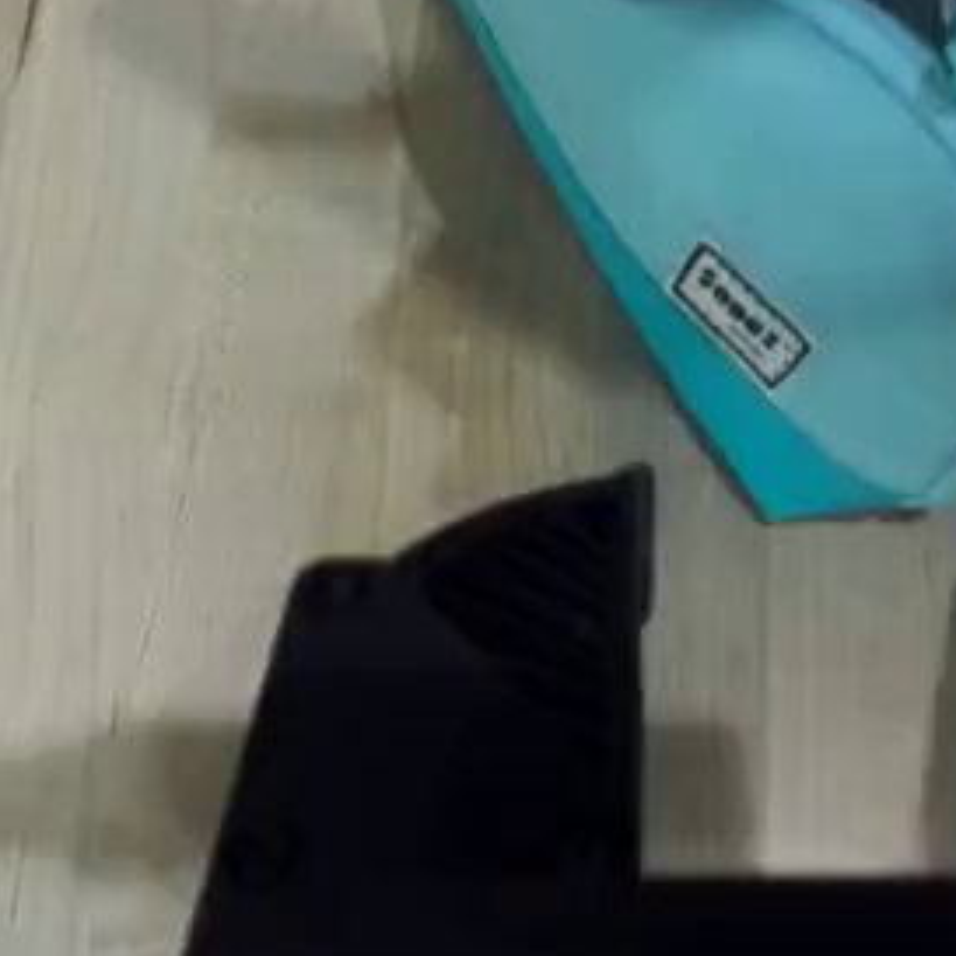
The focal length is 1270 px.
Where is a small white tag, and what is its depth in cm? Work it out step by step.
Position in the image: (726, 302)
Opposite edges: (687, 263), (793, 369)
Span in the image = √((793 - 687)² + (369 - 263)²) = 150 px
Physical span ≈ 3.2 cm
Depth = focal length · physical span / span in the image = 1270 · 3.2 / 150 = 27.1 cm
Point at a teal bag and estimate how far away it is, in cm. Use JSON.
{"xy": [775, 113], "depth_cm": 24.9}
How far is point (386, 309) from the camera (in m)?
0.30
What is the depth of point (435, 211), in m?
0.31
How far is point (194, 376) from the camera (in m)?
0.29
